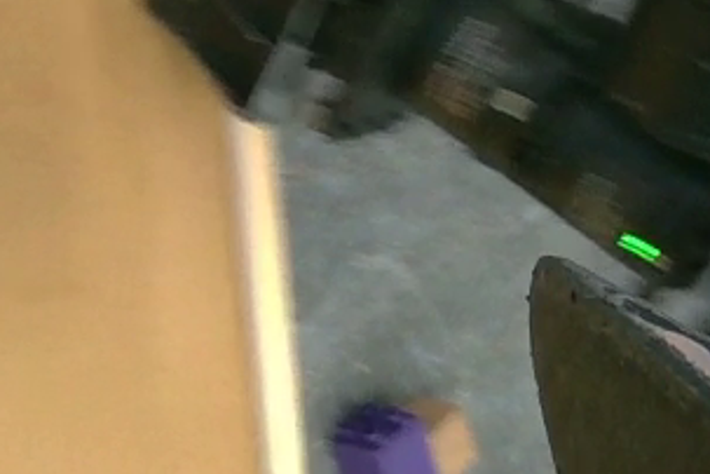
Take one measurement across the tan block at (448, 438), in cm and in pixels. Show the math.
True size ≈ 3.9 cm
Edges: (428, 399), (466, 472)
Size in pixels = √((466 − 428)² + (472 − 399)²) = 82 px
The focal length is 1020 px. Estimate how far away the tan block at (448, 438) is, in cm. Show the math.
Distance = focal length × true size ÷ size in pixels = 1020 × 3.9 ÷ 82 = 48.5 cm
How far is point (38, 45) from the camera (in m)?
0.36
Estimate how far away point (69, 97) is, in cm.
37.1
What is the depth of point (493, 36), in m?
0.31
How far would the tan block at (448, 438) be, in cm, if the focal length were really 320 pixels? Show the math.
Distance = focal length × true size ÷ size in pixels = 320 × 3.9 ÷ 82 = 15.2 cm
